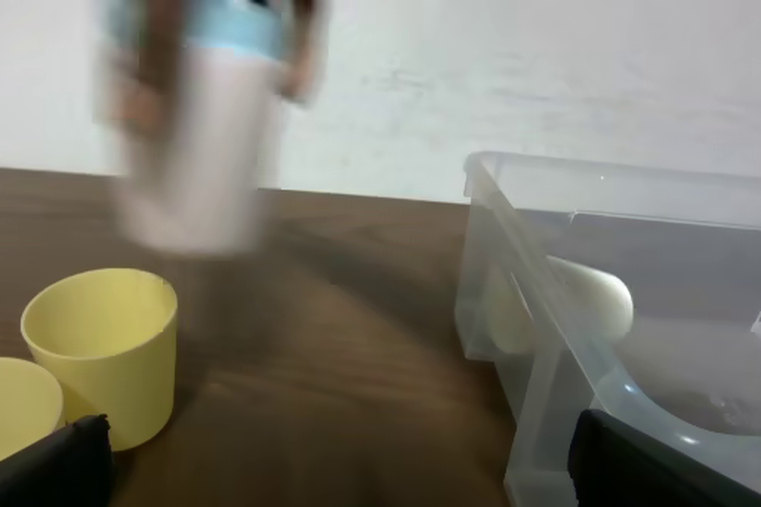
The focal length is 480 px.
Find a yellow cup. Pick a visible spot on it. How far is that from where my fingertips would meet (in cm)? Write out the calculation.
Where the fingertips would meet: pixel (327, 438), depth ≈ 9.5 cm
Yellow cup: pixel (99, 319), depth ≈ 30.3 cm
Ahead = object depth - fingertip depth = 30.3 - 9.5 = 20.8 cm
Right of the fingertips ≈ -14.6 cm
Down from the fingertips ≈ -0.1 cm
Distance = √(ahead² + right² + down²) = √(20.8² + (-14.6)² + (-0.1)²) = 25.4 cm
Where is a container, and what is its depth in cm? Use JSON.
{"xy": [686, 363], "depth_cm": 37.4}
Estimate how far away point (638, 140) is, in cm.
56.0
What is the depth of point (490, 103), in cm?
54.0
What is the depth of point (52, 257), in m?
0.436
